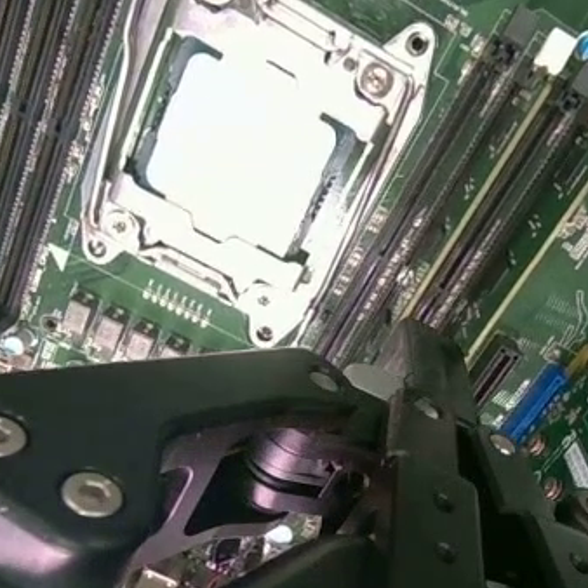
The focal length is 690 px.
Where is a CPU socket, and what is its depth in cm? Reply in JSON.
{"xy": [256, 129], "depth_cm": 18.3}
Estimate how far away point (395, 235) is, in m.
0.201
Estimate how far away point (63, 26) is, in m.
0.177
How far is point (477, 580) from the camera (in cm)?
8.4
